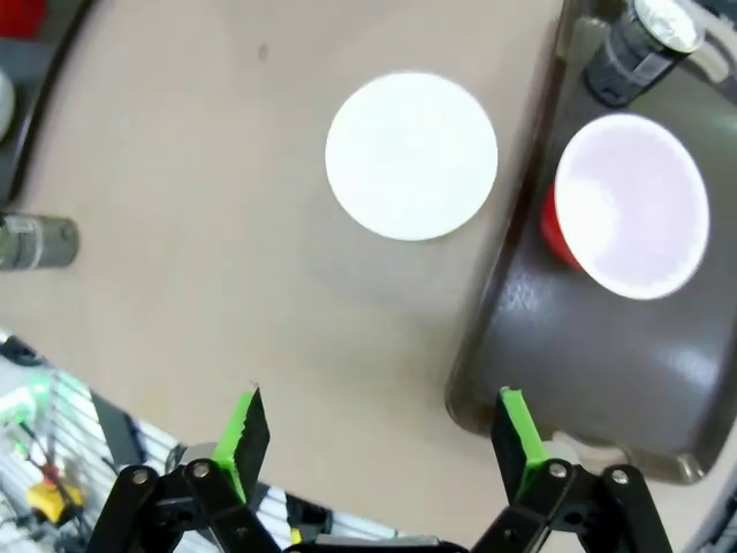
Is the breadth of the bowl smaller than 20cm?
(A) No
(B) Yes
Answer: B
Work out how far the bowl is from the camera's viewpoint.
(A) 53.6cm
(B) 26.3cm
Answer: B
